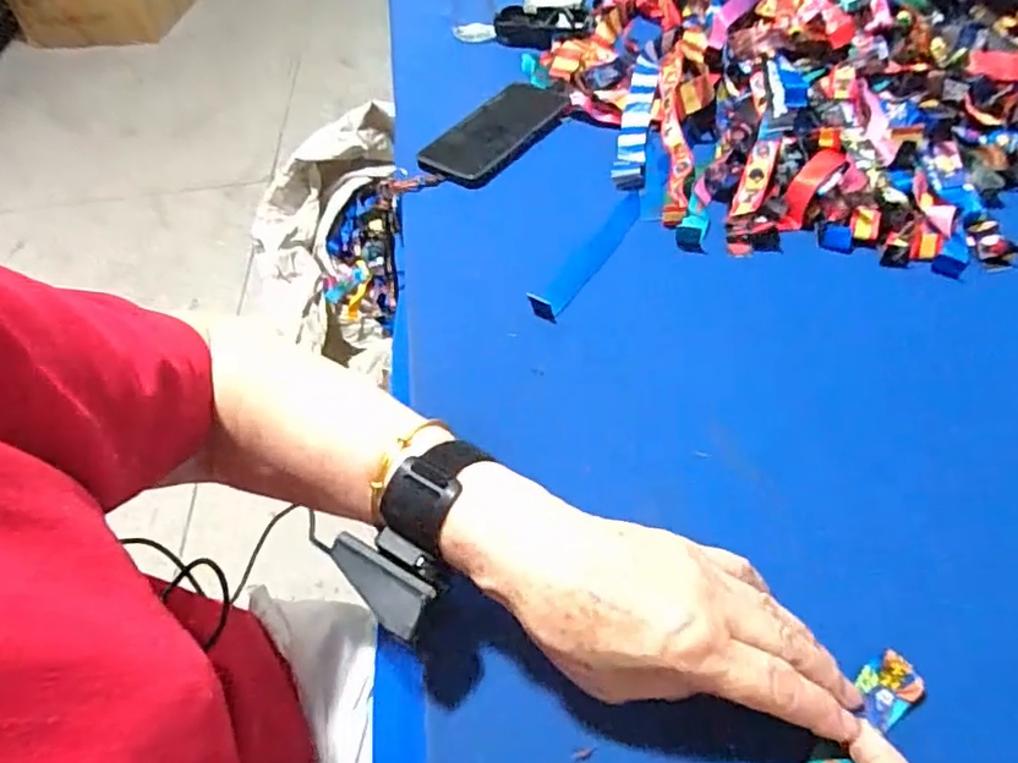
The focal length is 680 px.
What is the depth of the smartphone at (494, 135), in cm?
67.9
